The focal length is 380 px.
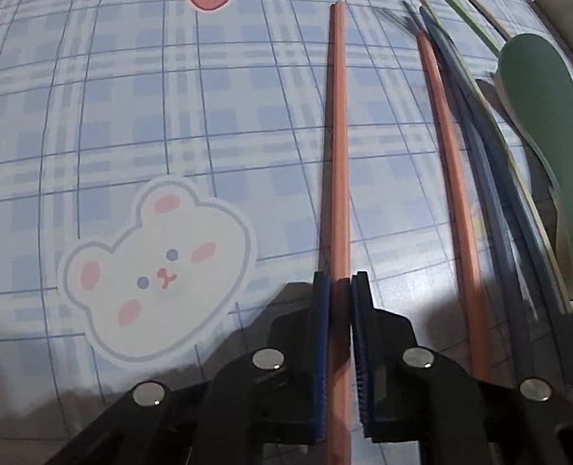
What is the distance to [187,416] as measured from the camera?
0.236 feet

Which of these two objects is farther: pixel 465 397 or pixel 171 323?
pixel 171 323

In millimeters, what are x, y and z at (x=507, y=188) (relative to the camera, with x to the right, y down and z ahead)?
(108, -20, 162)

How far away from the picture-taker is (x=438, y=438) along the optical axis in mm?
57

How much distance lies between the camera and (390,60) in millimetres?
177

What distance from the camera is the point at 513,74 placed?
0.483ft

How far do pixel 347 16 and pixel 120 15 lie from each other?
12.1 cm

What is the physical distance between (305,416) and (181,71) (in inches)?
5.46

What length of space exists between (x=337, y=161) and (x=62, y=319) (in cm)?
11.8

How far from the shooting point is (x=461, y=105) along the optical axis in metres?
0.178

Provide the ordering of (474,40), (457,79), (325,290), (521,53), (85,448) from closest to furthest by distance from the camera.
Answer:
(85,448) < (325,290) < (521,53) < (457,79) < (474,40)

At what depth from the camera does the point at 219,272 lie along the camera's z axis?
0.414 feet

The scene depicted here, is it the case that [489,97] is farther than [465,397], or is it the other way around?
[489,97]

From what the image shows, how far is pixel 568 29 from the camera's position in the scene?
243 millimetres

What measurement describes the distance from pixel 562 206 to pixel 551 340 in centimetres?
6.6

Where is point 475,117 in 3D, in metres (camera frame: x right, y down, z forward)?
(0.098, -0.059, 0.174)

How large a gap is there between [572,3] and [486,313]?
30.9 centimetres

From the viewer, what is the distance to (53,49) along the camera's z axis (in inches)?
5.36

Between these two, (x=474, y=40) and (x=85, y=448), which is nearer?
(x=85, y=448)

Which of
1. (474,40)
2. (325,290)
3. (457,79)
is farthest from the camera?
(474,40)

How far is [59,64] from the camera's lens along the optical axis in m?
0.135

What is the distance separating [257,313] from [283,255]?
0.022 metres

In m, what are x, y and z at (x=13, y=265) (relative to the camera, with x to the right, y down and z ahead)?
(-0.097, 0.014, 0.109)
